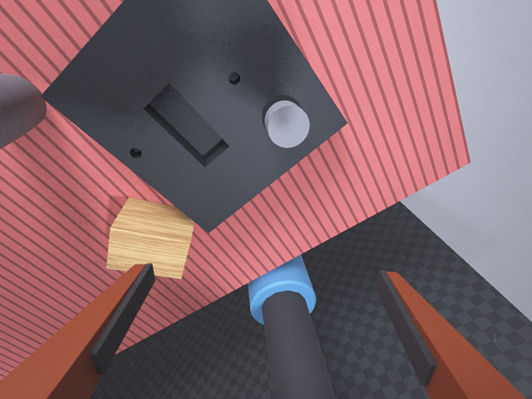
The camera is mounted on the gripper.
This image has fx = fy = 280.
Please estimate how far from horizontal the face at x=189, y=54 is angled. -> 0 deg
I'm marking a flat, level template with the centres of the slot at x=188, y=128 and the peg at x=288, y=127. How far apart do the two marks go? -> 81 mm
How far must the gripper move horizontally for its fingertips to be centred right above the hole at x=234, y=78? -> 55 mm
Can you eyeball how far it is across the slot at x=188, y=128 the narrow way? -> 30 mm
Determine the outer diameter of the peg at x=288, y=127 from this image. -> 34 mm
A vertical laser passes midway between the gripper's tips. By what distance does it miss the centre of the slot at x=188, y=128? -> 48 mm
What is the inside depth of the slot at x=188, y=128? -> 21 mm
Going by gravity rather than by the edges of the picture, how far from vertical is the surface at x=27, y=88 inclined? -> 7 deg
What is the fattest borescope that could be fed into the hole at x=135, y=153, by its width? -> 10 mm
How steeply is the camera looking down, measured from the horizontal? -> 60 deg
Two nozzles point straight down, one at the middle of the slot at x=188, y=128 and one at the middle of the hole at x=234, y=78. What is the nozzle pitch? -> 55 mm
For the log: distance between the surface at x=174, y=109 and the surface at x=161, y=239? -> 117 mm
